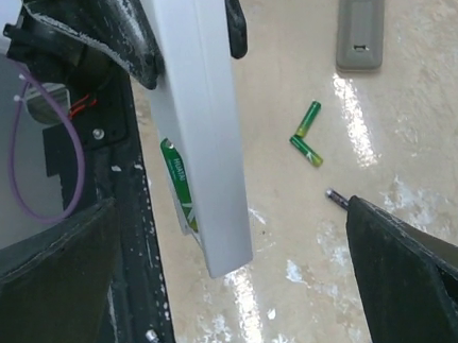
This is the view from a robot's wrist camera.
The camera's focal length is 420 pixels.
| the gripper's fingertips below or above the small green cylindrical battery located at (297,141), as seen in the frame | below |
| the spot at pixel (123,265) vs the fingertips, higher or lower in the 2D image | lower |
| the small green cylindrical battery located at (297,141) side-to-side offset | right: 67 mm |
